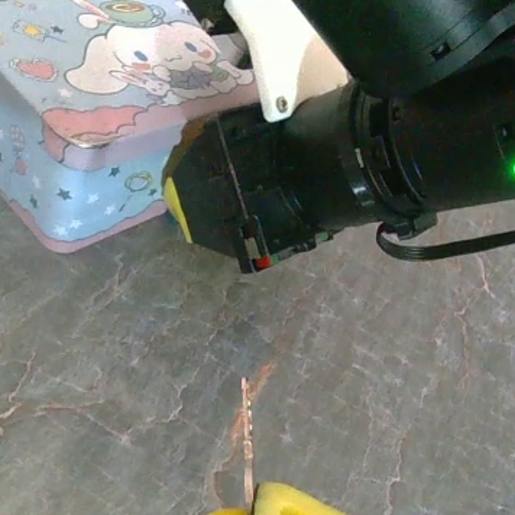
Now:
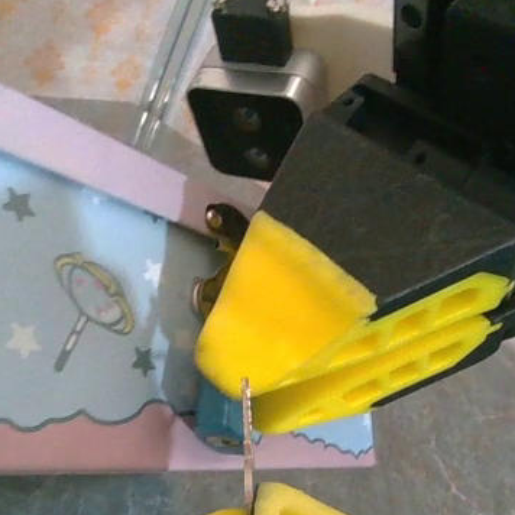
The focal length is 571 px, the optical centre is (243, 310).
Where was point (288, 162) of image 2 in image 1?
moved
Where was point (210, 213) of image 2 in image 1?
moved
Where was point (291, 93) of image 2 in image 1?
out of view
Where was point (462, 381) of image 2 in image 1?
out of view
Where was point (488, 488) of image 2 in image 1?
out of view
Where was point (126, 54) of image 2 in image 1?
out of view
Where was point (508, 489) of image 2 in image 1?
out of view
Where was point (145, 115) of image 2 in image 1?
out of view
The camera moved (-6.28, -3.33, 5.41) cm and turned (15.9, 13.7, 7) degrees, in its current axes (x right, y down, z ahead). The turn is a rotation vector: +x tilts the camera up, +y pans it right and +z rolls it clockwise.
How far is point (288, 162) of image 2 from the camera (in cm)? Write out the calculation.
In image 1: it moved, so can't triangulate
Depth ≈ 13.0 cm
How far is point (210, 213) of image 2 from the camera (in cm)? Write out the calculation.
In image 1: it moved, so can't triangulate
Depth ≈ 14.8 cm
